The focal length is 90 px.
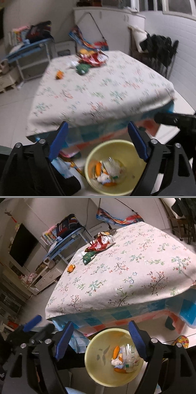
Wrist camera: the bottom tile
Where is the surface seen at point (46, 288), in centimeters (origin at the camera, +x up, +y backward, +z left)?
(21.7, -216.3, 136.8)

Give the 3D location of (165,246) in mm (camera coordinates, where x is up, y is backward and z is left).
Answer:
(129, -161, -169)

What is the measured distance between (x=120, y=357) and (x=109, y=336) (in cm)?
17.3

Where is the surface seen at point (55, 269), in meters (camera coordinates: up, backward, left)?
(0.502, -1.580, 0.799)

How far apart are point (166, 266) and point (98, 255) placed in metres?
0.26

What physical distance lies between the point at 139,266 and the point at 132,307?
11.0 centimetres

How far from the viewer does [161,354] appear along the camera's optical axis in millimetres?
47

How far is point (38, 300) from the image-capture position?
2145mm

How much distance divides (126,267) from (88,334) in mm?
370

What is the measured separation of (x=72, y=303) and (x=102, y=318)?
11.2 cm

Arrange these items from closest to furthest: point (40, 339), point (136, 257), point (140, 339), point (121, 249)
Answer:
point (140, 339)
point (40, 339)
point (136, 257)
point (121, 249)

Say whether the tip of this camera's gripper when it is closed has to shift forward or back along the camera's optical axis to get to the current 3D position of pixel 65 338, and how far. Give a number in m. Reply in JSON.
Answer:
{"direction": "back", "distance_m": 0.045}

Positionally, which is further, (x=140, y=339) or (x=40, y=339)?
(x=40, y=339)

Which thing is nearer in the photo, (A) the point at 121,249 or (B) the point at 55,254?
(A) the point at 121,249

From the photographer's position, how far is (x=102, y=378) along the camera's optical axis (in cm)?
24.4

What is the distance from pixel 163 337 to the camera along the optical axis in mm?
371

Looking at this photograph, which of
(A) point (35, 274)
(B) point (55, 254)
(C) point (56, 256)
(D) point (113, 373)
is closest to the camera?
(D) point (113, 373)

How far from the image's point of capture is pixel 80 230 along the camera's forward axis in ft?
3.46

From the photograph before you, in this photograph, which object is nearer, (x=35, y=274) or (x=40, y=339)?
(x=40, y=339)

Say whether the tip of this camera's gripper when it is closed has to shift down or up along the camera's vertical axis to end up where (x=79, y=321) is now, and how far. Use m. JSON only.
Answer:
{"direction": "down", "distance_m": 0.056}

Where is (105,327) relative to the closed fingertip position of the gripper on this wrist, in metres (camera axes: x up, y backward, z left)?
(-0.102, -0.283, -0.027)

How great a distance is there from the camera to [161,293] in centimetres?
15.7

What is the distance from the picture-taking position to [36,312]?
173.7 cm

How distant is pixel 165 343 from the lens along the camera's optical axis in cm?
34.5

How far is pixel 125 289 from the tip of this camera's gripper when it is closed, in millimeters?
83

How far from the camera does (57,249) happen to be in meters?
1.18

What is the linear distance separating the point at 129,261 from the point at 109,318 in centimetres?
18.0
